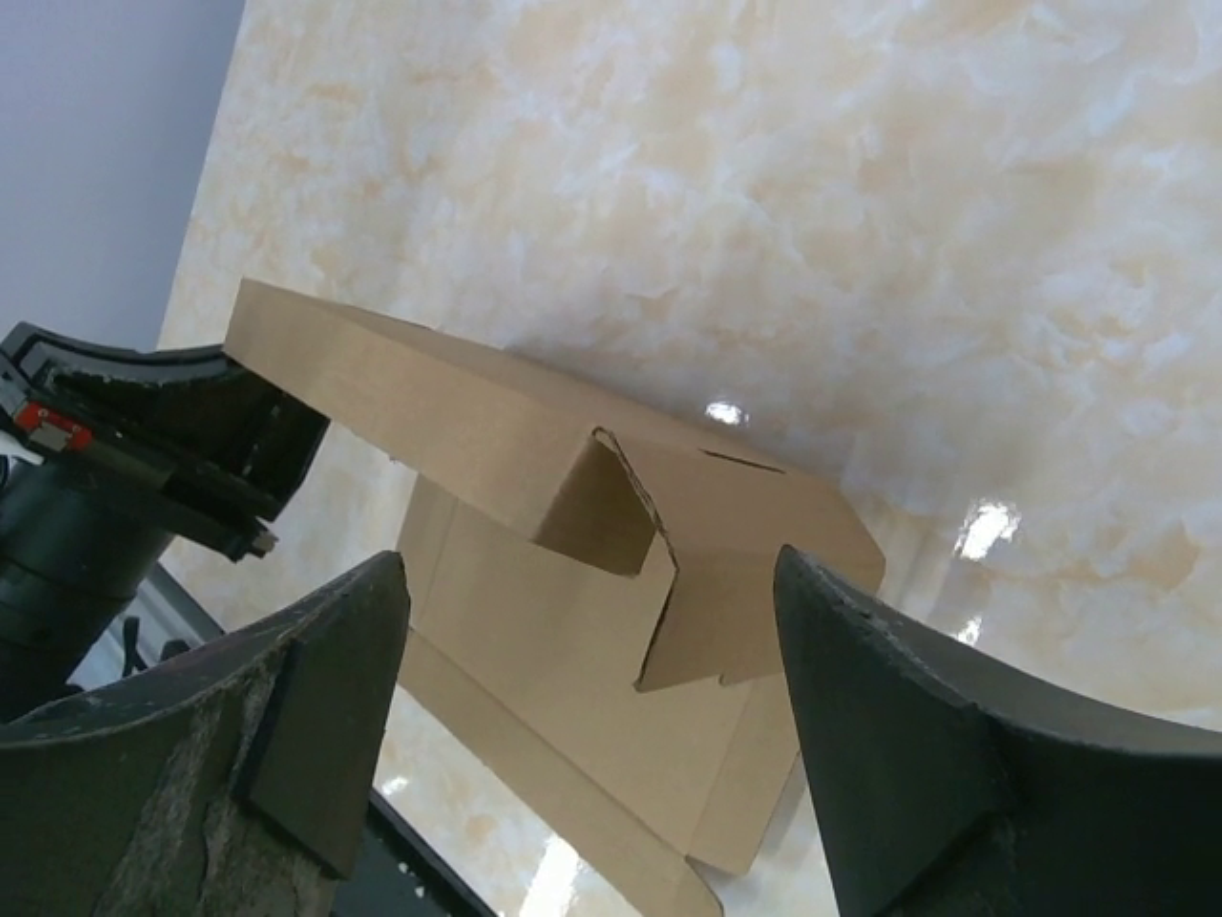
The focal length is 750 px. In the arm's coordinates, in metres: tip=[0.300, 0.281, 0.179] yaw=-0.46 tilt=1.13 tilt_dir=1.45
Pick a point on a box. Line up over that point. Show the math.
Box: pixel (592, 535)
Where the gripper would land: (845, 573)
Gap right in the image ≈ -0.019 m
Gap up in the image ≈ 0.007 m
Image right, in the arm's axes = (cos(yaw), sin(yaw)) = (cos(-0.46), sin(-0.46)) = (0.896, -0.444)
Image up, in the arm's axes = (-sin(yaw), cos(yaw)) = (0.444, 0.896)
Move = gap right * image right + gap up * image up = -0.019 * (0.896, -0.444) + 0.007 * (0.444, 0.896) = (-0.014, 0.015) m
New position = tip + move = (0.300, 0.281) + (-0.014, 0.015) = (0.286, 0.296) m
Length of the move = sqrt((-0.014)^2 + 0.015^2) = 0.021 m
Already lined up (within 0.02 m)? 0.021 >= 0.02, so no
